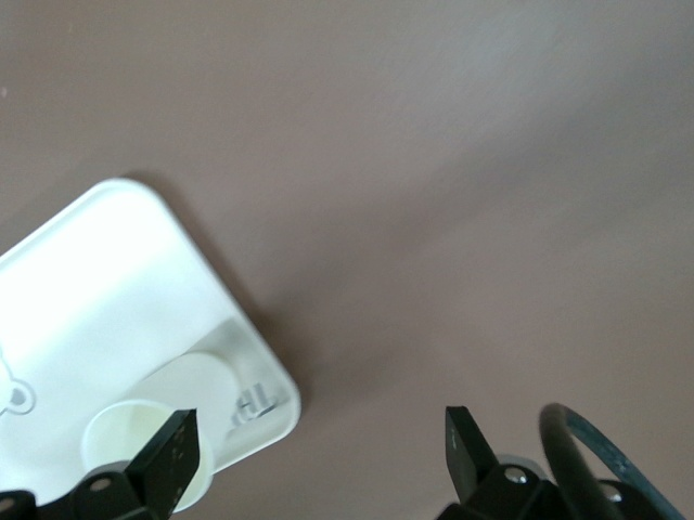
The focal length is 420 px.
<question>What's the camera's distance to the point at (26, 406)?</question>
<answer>It's about 33.5 cm away.</answer>
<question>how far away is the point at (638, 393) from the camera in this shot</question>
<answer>The camera is 29.6 cm from the point at (638, 393).</answer>
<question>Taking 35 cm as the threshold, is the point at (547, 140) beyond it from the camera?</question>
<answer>no</answer>
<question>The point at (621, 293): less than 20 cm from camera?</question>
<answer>no</answer>
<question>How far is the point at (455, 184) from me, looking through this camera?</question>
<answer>I'd say 27.1 cm.</answer>
